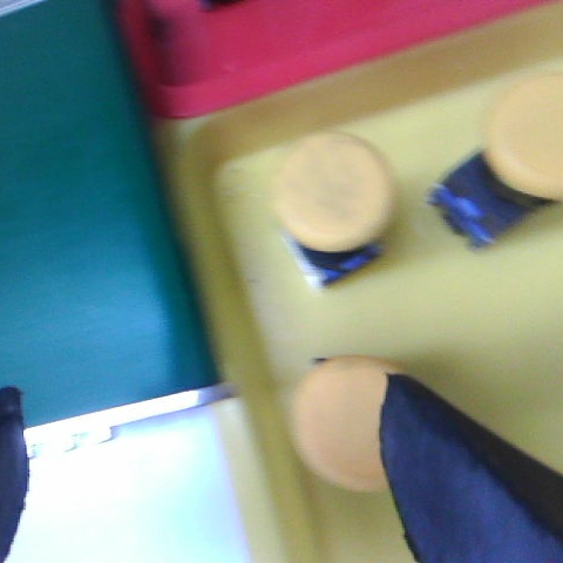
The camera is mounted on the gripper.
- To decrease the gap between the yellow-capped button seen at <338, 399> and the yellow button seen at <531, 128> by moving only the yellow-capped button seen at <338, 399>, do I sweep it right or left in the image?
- right
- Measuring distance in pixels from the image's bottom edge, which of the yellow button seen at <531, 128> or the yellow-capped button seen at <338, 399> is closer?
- the yellow-capped button
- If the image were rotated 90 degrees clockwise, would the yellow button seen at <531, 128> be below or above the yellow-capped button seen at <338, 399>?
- below
